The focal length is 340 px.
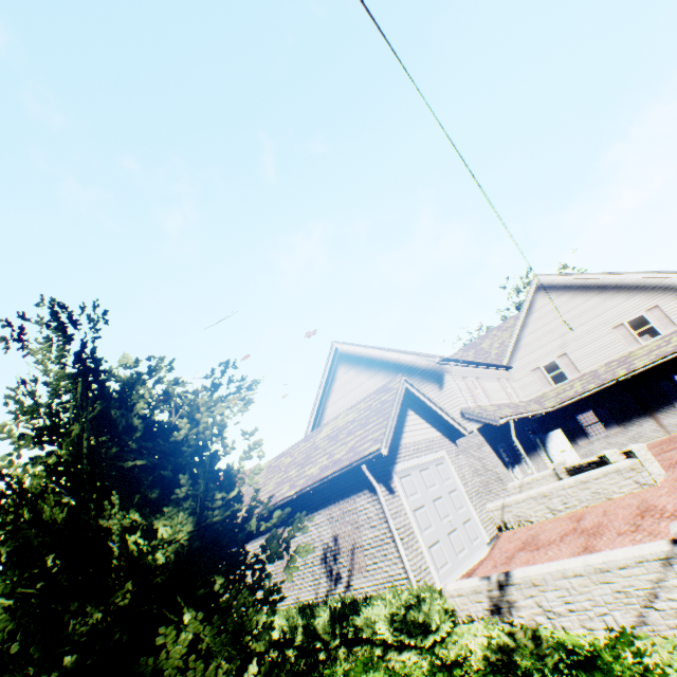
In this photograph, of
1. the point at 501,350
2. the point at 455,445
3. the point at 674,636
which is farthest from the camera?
the point at 501,350

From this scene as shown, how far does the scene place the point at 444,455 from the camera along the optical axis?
1205 cm

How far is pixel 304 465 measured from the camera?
40.4 ft

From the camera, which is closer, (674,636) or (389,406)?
(674,636)

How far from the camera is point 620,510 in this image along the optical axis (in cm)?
882

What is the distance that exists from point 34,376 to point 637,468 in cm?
1317

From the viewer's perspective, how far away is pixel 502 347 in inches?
1013

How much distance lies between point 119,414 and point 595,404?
24.2 metres

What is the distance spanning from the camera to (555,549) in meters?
8.64

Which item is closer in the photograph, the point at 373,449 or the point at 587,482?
the point at 373,449

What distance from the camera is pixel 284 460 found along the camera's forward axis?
48.6 feet

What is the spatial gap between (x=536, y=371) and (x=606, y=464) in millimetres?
12535

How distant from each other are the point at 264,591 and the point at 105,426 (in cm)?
236

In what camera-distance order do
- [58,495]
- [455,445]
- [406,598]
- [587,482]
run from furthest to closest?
[455,445]
[587,482]
[406,598]
[58,495]

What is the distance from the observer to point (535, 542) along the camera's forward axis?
9633 mm

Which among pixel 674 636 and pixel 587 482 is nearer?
pixel 674 636

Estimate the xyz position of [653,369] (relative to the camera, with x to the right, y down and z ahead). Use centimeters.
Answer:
(1718, 170, 1848)

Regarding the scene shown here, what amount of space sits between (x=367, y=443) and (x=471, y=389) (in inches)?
362

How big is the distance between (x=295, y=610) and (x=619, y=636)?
942 centimetres

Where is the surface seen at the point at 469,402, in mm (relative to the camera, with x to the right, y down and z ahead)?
(6085, 2981, 15766)

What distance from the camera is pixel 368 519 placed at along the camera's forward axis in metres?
9.27

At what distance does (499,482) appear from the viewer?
45.9 feet

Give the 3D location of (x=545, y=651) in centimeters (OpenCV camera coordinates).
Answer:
(355, 536, 580)
